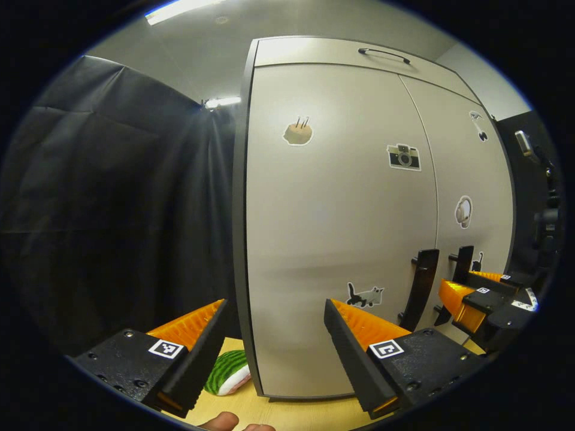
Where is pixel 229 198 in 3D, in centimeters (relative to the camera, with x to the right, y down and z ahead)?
(-26.3, -8.8, 83.2)

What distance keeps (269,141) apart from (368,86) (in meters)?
0.19

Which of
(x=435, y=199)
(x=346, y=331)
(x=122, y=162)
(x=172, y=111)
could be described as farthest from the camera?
(x=172, y=111)

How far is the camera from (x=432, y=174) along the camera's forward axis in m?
0.20

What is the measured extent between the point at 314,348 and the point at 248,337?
9.9 cm

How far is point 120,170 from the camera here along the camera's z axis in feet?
1.26

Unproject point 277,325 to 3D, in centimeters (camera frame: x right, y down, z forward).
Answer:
(-1.2, 16.8, 21.8)

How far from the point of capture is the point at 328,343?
0.21 meters

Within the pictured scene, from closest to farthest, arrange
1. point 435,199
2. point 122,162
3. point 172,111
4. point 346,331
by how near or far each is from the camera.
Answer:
point 346,331 < point 435,199 < point 122,162 < point 172,111

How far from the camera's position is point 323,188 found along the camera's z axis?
0.698 ft

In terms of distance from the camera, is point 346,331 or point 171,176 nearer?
point 346,331

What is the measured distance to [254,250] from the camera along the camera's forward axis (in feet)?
0.71

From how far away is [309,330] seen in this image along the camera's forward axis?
0.22 meters

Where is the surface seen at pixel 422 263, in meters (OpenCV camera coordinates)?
(0.151, 0.060, 0.169)

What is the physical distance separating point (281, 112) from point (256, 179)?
4.34 inches

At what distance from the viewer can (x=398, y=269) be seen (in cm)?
20.6

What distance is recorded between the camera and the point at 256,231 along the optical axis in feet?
0.71

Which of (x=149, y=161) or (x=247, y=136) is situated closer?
(x=247, y=136)

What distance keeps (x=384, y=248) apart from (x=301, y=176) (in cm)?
13.9

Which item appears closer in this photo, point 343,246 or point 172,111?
point 343,246

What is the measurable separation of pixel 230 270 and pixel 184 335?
828mm

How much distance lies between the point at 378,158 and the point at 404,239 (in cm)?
11.8

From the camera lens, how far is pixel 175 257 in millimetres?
660
